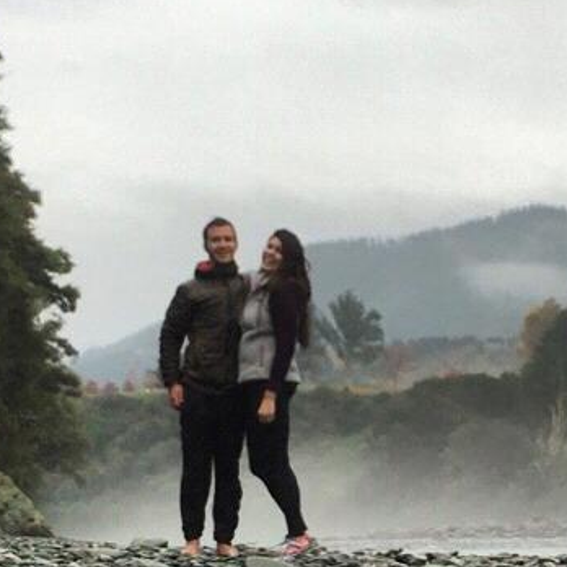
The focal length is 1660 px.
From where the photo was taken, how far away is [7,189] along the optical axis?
41.1 metres

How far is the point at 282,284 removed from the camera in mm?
13128

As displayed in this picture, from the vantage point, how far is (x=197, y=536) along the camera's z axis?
14.6 m

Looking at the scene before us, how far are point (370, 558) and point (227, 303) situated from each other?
3.95 m

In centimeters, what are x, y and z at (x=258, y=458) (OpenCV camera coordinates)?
(-21, 145, 1378)

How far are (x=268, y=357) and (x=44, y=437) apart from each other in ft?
94.0

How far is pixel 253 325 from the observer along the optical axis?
13.2 metres

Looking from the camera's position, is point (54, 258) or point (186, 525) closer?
point (186, 525)

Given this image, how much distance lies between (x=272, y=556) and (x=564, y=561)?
3.71m

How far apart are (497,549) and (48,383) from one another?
12.0 metres

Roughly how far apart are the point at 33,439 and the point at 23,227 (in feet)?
19.7

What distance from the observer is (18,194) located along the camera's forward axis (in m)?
44.1

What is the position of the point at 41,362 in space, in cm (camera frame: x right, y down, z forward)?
(-594, 195, 4120)

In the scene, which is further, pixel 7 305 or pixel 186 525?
pixel 7 305

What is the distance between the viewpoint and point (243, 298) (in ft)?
43.7

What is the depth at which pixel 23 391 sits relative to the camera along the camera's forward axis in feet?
134

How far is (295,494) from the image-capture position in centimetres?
1461

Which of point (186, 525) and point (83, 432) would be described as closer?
point (186, 525)

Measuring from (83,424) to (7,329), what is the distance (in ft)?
22.9

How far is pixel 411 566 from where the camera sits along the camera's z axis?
15.2 m

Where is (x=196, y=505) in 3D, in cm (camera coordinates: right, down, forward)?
(-75, 192, 1435)
